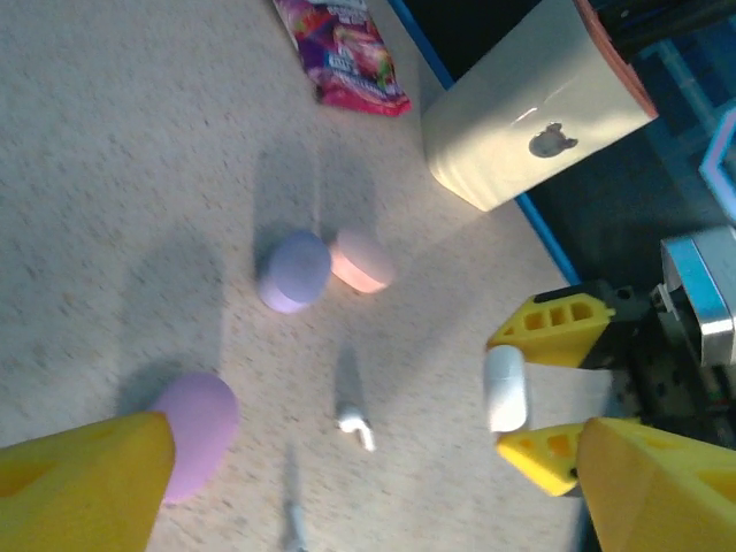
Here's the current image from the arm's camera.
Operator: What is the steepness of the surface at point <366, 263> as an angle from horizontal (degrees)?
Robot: 3 deg
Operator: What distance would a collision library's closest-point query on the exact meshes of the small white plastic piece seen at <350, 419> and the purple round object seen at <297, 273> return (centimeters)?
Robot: 6.7 cm
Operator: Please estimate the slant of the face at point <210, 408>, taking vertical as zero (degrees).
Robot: 86 deg
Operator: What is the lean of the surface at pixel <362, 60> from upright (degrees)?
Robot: 77 deg
